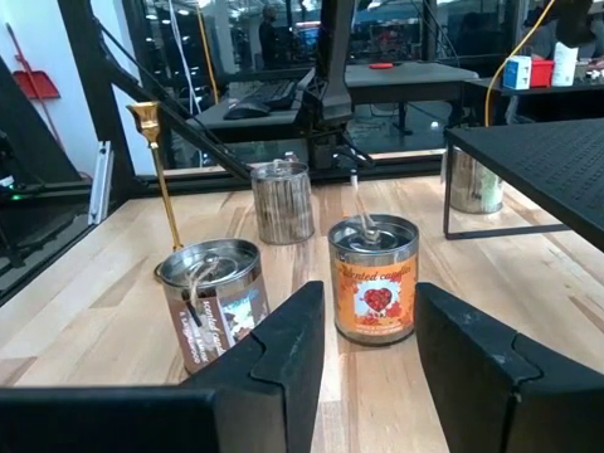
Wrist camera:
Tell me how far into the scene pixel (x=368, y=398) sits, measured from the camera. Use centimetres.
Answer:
About 29.4 cm.
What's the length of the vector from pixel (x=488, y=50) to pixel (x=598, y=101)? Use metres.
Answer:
About 0.975 m.
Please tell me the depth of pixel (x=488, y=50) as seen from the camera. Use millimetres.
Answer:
About 3067 mm.
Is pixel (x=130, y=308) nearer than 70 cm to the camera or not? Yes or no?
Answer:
Yes.
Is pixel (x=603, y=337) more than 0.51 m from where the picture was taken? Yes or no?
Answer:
No.
